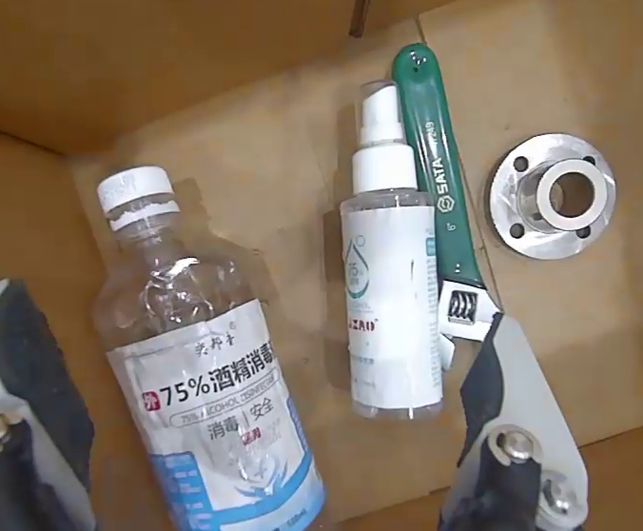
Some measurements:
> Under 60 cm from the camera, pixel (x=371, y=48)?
yes
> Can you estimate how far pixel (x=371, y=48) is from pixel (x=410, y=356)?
17.1 cm
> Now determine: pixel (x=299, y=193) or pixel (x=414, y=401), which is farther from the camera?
pixel (x=299, y=193)
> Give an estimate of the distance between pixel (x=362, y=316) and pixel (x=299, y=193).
8.4 cm
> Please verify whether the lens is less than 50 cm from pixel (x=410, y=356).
yes
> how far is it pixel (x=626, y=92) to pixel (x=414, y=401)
19.9 cm
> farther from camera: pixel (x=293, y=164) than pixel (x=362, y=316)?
yes
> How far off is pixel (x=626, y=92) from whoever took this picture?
25.9 cm
